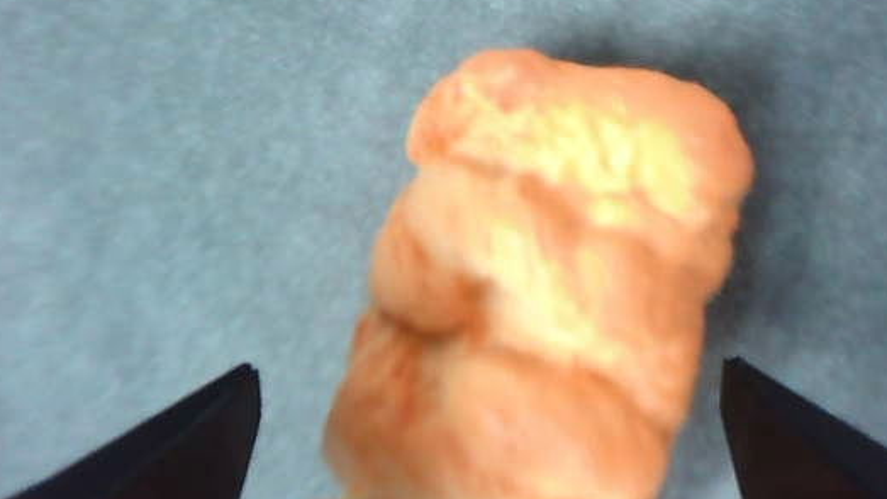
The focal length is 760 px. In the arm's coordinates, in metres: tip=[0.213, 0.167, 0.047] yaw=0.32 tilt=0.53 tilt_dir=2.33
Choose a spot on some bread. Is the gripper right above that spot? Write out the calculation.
Bread: pixel (543, 308)
Where the gripper would land: (496, 386)
Error right in the picture ≈ 0.009 m
Error up in the picture ≈ 0.013 m
Picture right, in the arm's axes = (cos(yaw), sin(yaw)) = (cos(0.32), sin(0.32)) = (0.949, 0.315)
Picture up, in the arm's axes = (-sin(yaw), cos(yaw)) = (-0.315, 0.949)
Move = error right · picture right + error up · picture up = 0.009 · (0.949, 0.315) + 0.013 · (-0.315, 0.949) = (0.004, 0.015) m
Goal = tip + move = (0.213, 0.167) + (0.004, 0.015) = (0.217, 0.182) m
Length of the move = √(0.004² + 0.015²) = 0.016 m
Lined up (within 0.02 m)? 0.016 < 0.02, so yes
